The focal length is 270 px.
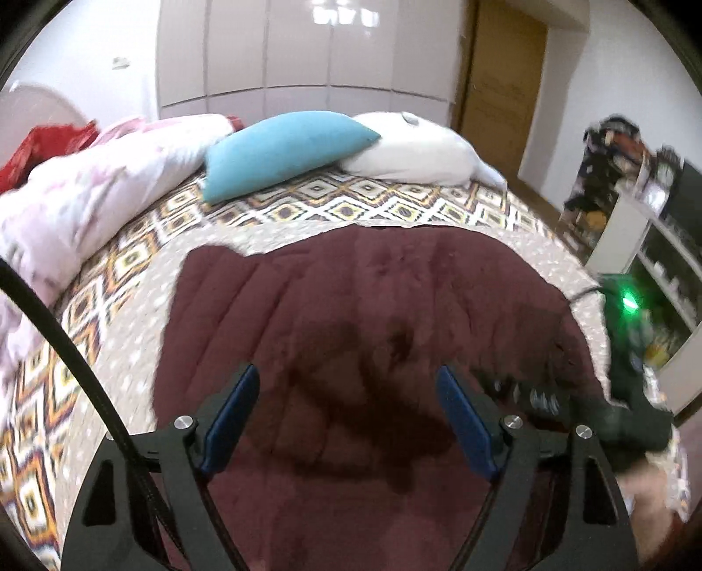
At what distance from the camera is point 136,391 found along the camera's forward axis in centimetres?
21.3

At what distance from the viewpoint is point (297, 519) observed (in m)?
0.14

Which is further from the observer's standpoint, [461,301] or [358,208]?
[358,208]

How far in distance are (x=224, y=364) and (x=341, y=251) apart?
0.465ft

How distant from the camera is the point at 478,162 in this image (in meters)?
0.66

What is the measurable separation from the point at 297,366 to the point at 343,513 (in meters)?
0.12

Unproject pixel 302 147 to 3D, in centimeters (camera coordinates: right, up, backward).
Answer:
(-10.3, 31.8, -52.2)

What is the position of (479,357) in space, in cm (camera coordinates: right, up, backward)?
(11.0, -5.4, -20.7)

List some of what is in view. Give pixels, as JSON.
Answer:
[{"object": "glowing green light", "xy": [628, 303]}]

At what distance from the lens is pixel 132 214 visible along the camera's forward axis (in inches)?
18.04

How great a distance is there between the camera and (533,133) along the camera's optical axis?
202.2cm

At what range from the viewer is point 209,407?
0.08m

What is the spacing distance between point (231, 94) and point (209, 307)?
1869mm

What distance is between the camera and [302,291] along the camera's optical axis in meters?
0.23

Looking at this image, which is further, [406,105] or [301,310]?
[406,105]

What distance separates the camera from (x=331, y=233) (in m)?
0.27

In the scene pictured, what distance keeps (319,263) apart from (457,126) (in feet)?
8.66

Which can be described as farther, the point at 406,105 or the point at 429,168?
the point at 406,105
